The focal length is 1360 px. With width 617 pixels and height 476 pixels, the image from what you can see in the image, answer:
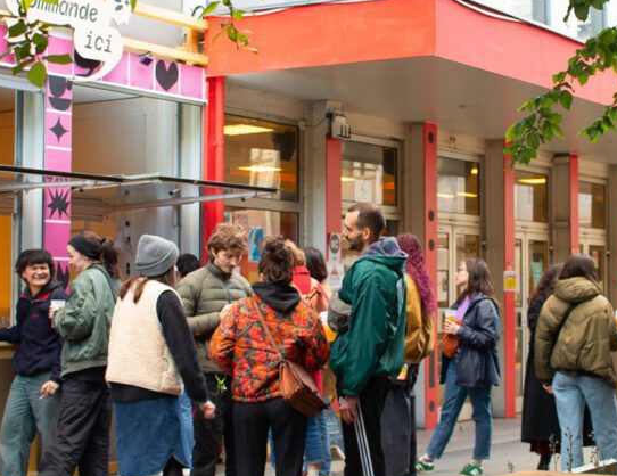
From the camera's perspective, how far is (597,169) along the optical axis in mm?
20247

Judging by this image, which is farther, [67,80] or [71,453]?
[67,80]

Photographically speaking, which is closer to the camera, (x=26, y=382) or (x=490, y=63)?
(x=26, y=382)

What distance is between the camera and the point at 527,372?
33.8 ft

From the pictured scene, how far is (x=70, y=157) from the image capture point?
36.2ft

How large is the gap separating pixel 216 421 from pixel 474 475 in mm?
2630

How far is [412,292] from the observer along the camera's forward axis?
30.8 ft

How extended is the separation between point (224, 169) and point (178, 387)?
5666mm

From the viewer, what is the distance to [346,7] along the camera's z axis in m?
11.6

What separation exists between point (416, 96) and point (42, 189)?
14.5 ft

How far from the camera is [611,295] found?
20.5m

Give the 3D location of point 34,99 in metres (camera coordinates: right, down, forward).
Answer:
(-2.17, -1.10, 10.88)

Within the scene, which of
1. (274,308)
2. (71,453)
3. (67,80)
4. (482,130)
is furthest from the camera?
(482,130)

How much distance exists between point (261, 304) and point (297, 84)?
599 cm

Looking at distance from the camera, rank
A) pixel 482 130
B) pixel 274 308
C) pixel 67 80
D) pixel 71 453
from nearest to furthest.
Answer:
pixel 274 308 → pixel 71 453 → pixel 67 80 → pixel 482 130

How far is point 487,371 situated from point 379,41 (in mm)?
2963

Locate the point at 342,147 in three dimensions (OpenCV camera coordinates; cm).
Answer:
(35, -95, 1430)

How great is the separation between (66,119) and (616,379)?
15.8ft

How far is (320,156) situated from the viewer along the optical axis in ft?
45.7

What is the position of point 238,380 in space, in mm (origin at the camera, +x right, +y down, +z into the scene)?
(-366, 749, 7176)

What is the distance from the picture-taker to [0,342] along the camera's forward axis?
9.91m

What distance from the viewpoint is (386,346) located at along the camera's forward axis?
765 cm

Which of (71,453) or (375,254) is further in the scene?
(71,453)
